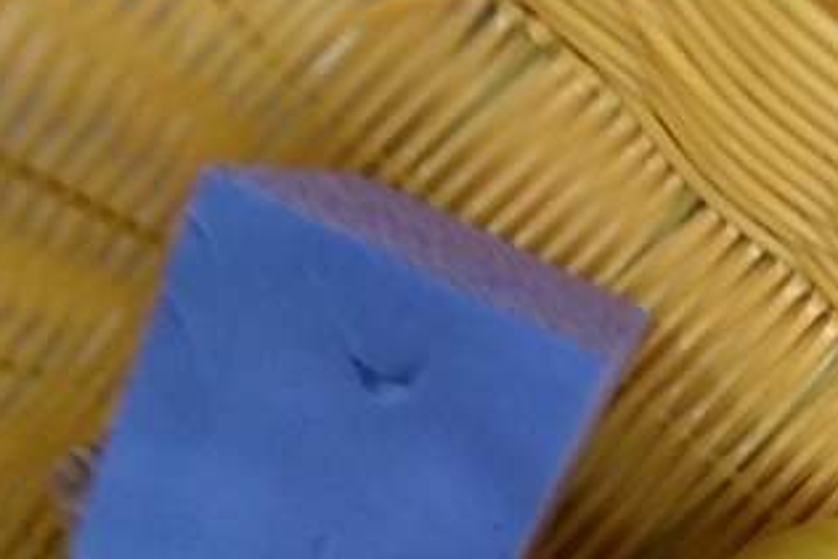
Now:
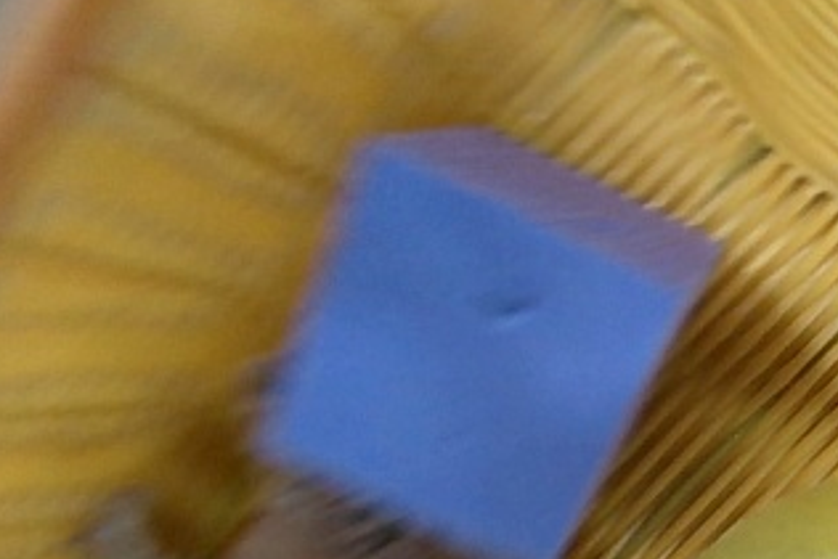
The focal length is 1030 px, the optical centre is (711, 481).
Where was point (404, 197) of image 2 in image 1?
[252, 241]
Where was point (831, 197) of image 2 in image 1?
[777, 258]
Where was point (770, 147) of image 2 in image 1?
[705, 202]
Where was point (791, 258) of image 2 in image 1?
[729, 331]
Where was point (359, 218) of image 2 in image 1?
[194, 268]
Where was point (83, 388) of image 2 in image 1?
out of view
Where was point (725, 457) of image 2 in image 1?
out of view
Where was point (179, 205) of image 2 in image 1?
out of view
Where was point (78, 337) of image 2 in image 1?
out of view
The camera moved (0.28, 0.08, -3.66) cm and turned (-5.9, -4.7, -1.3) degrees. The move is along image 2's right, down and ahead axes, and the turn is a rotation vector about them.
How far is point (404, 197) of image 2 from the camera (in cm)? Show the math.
Match in image 1: (252, 241)
Lens distortion: small
With the camera's turn undone = (252, 241) rotated by (5.9, 4.7, 1.3) degrees = (345, 126)
Parallax in y = 126 - 197 = -71 px
Pixels from centre = 126 - 481 = -355 px
Depth = (focal length * move down - pixels from centre * move ahead) / parallax = (1030 * 0.08 - (-355) * (-3.66)) / (-71) = (82.4 - 1299.3) / (-71) = -1216.9 / (-71) = 17.1 cm
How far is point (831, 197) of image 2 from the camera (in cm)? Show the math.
Match in image 1: (777, 258)
Lens distortion: small
With the camera's turn undone = (777, 258) rotated by (5.9, 4.7, 1.3) degrees = (872, 144)
Parallax in y = 144 - 197 = -53 px
Pixels from centre = 144 - 481 = -337 px
Depth = (focal length * move down - pixels from centre * move ahead) / parallax = (1030 * 0.08 - (-337) * (-3.66)) / (-53) = (82.4 - 1233.42) / (-53) = -1151.02 / (-53) = 21.7 cm
